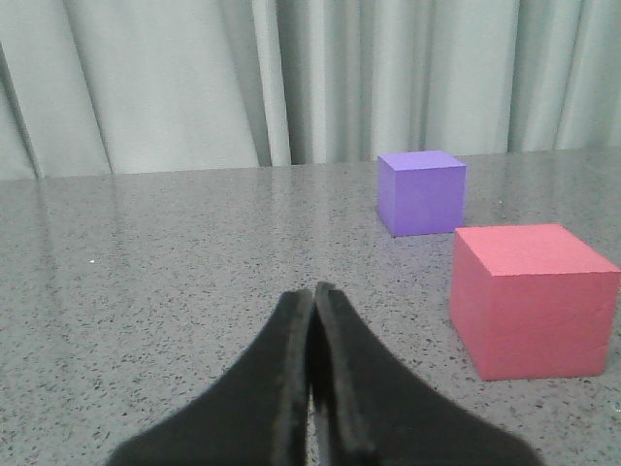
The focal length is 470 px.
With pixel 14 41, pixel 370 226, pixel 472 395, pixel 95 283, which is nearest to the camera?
pixel 472 395

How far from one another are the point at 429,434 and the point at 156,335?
25.4 cm

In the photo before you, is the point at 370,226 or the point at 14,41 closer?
the point at 370,226

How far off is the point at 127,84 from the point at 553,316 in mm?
562

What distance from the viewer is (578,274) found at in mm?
219

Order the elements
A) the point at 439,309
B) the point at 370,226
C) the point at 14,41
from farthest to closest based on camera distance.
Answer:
the point at 14,41
the point at 370,226
the point at 439,309

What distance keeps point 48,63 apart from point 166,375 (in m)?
0.490

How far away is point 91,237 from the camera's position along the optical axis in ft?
1.444

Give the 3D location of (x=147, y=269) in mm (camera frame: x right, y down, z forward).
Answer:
(-127, 45, 372)

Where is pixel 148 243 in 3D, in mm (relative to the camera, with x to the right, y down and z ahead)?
(-143, 28, 422)

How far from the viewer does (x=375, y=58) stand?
638 millimetres

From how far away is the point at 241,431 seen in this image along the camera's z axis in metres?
0.061

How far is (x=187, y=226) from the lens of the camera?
0.457 metres

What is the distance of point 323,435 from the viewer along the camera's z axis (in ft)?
0.295

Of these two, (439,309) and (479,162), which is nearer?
(439,309)

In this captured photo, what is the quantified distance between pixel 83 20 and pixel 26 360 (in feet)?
1.514

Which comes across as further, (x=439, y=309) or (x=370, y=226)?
(x=370, y=226)

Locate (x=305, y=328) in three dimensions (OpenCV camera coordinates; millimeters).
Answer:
(-1, 24, 97)

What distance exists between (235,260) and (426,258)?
0.151m

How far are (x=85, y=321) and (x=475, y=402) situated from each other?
235 mm

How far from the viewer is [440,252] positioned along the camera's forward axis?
0.378 m

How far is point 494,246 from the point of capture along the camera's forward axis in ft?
0.816

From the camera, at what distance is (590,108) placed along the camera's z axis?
2.220 ft
